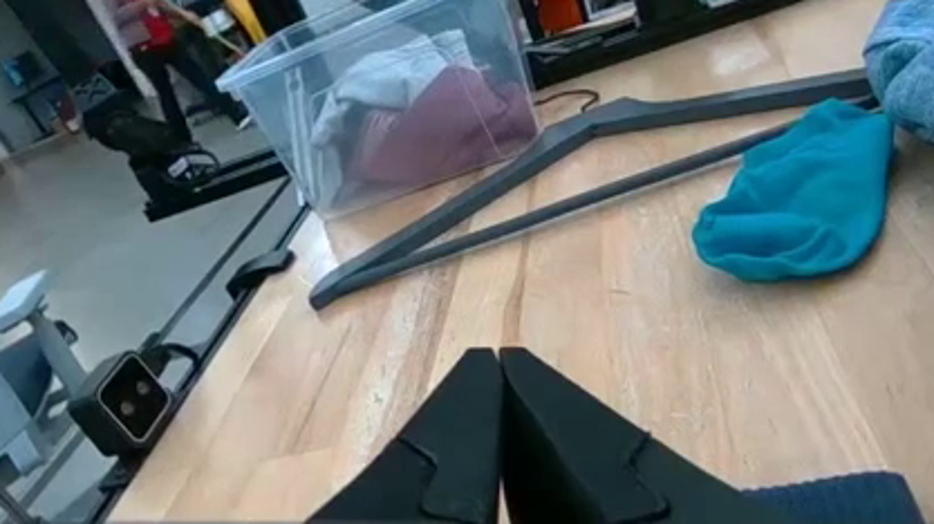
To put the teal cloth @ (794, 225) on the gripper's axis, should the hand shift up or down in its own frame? down
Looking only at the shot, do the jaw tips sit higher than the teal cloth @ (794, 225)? no
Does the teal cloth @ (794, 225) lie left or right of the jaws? right
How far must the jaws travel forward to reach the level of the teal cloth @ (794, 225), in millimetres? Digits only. 229
